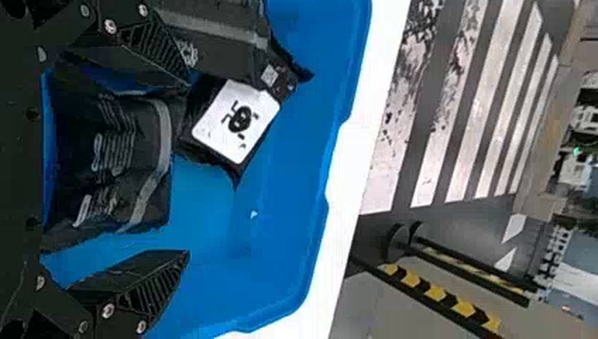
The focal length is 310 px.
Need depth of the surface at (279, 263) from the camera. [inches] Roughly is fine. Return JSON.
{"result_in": 13}
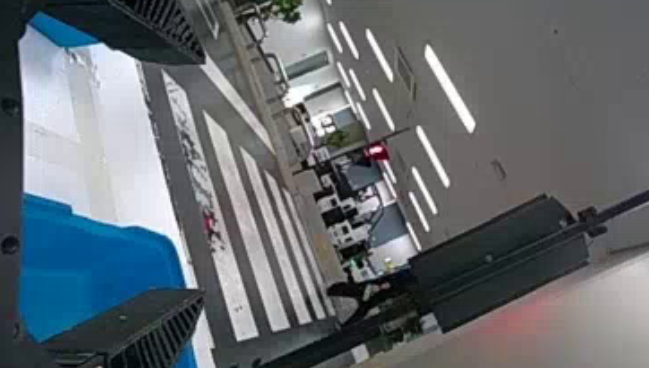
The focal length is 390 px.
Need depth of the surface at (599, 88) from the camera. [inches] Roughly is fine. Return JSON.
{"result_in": 91}
